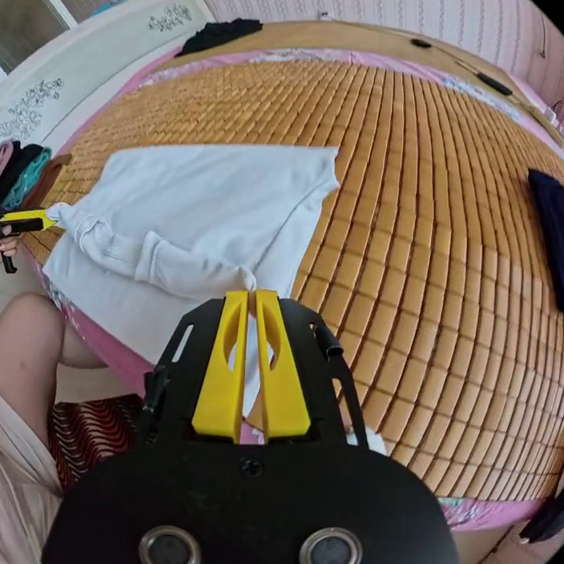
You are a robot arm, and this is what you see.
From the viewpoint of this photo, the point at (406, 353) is 17.8 cm away.
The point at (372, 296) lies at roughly 20.1 cm from the camera.
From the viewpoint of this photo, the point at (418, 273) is 20.3 cm away.
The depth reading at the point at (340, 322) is 19.6 cm.
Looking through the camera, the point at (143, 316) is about 21.3 cm away.
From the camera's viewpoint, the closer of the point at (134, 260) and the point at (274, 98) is the point at (134, 260).
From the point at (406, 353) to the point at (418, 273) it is 7.8 cm.
